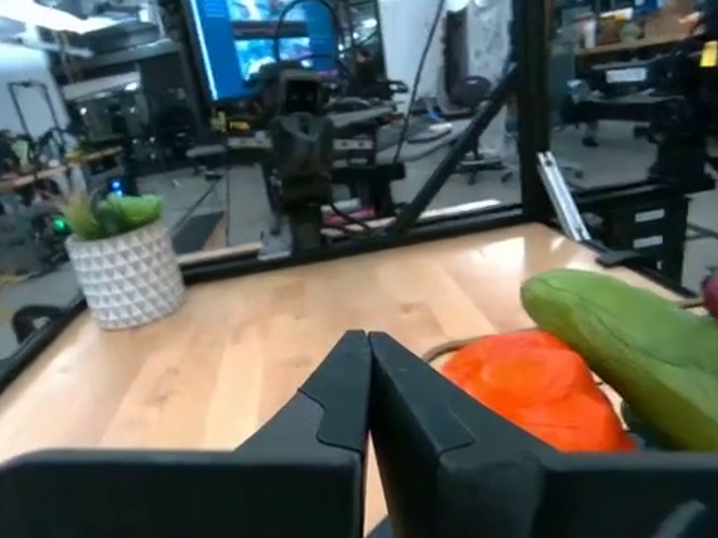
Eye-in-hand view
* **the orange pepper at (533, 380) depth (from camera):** 0.175 meters
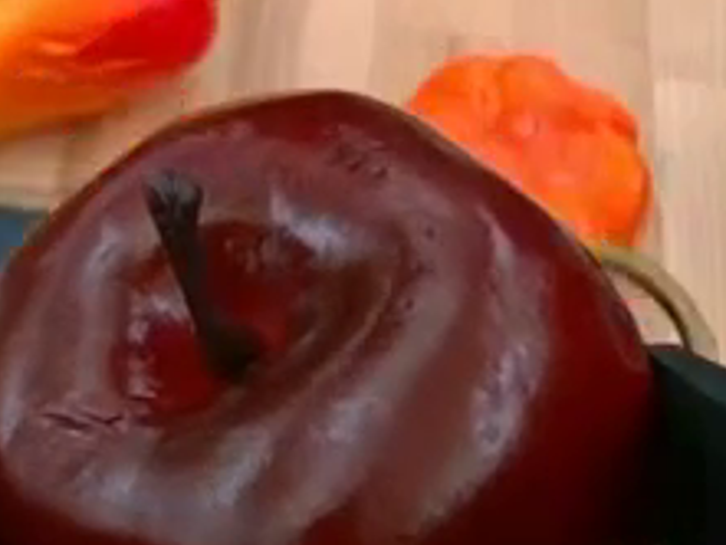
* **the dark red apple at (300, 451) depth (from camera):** 0.082 meters
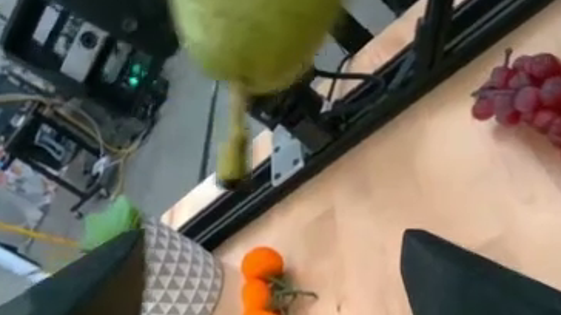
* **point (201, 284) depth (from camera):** 0.590 meters
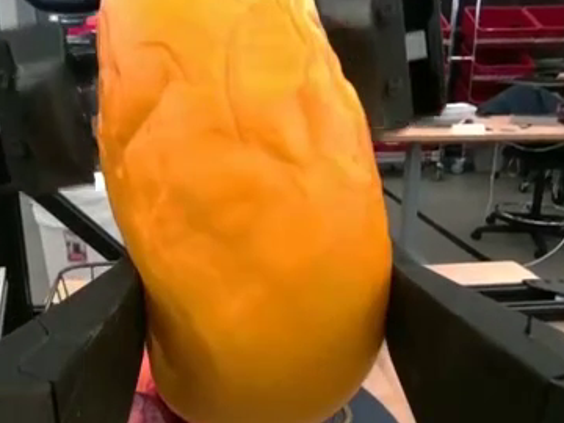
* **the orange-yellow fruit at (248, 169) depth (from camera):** 0.087 meters
